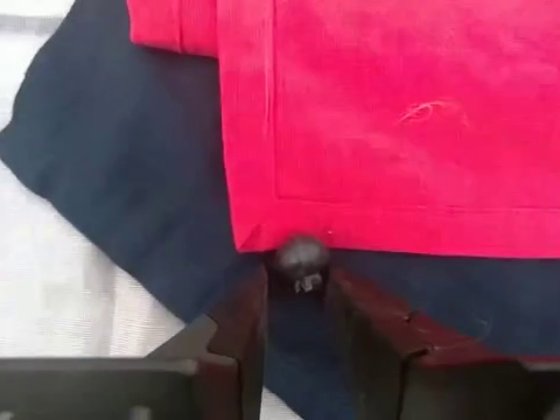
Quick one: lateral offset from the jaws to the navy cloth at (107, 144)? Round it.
left by 0.05 meters

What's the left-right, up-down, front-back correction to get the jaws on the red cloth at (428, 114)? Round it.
right by 0.03 meters, up by 0.04 meters, forward by 0.01 meters

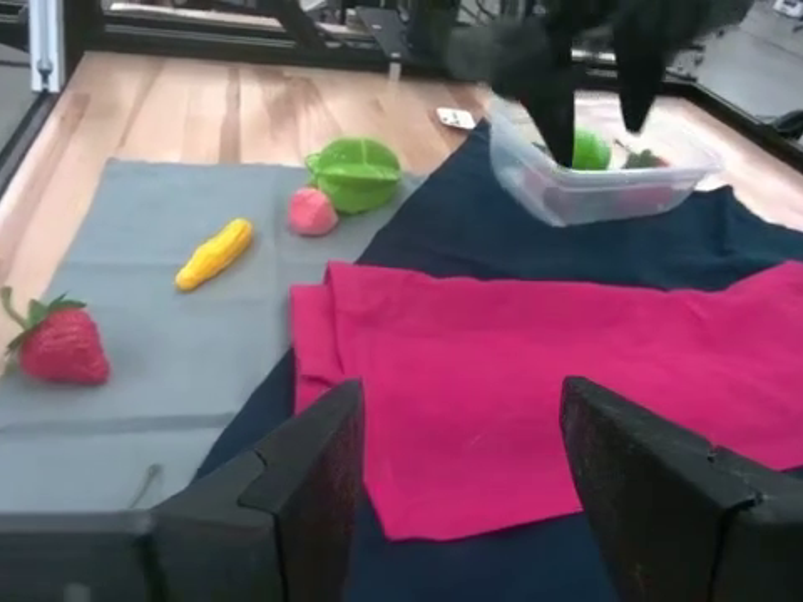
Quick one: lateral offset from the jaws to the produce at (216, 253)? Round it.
left by 0.12 meters

